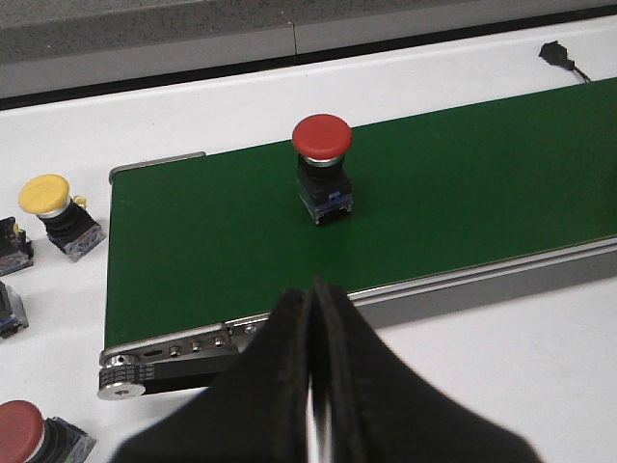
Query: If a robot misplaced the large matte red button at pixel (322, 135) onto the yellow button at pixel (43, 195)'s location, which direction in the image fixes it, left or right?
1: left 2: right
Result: 2
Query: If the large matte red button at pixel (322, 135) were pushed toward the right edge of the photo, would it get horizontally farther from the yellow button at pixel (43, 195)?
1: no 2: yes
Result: 2
